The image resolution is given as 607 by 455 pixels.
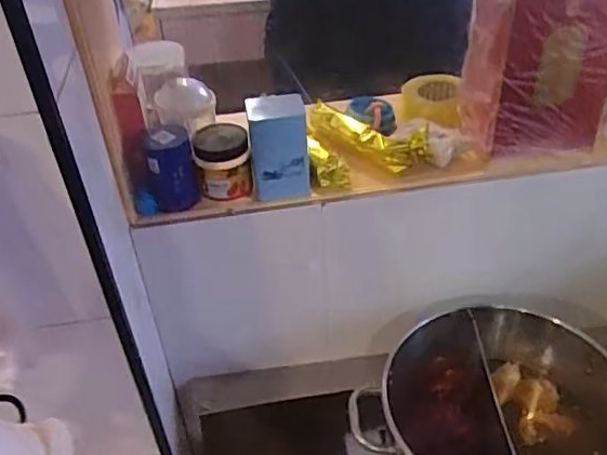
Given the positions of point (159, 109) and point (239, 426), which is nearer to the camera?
point (159, 109)

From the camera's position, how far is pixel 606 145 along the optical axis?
0.925 meters

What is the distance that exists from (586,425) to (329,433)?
0.420 m

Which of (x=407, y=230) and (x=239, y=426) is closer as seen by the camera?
(x=407, y=230)

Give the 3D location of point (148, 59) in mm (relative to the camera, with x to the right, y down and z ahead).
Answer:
(-235, -255, 965)

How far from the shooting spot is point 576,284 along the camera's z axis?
1.068m

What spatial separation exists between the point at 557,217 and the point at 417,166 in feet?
0.829

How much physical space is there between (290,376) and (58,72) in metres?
0.621

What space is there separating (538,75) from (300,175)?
0.339 m

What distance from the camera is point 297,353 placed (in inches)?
43.00

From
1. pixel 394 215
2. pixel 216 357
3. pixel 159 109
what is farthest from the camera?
pixel 216 357

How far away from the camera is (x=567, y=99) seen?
853mm

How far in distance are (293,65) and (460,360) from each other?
2.075ft

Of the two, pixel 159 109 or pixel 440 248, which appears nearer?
pixel 159 109

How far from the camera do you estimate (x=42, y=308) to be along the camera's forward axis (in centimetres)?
72.2

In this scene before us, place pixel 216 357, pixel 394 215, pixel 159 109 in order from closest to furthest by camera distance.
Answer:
pixel 159 109 → pixel 394 215 → pixel 216 357

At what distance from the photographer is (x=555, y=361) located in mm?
967

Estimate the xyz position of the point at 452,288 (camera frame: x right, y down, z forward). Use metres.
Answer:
(0.252, 0.102, 1.070)

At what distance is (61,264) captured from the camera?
67.8 centimetres

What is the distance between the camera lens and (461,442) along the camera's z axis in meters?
0.996

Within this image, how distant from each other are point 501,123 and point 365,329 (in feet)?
1.378

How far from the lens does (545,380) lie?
991 millimetres

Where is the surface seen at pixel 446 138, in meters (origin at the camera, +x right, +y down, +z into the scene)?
(0.211, -0.131, 0.937)
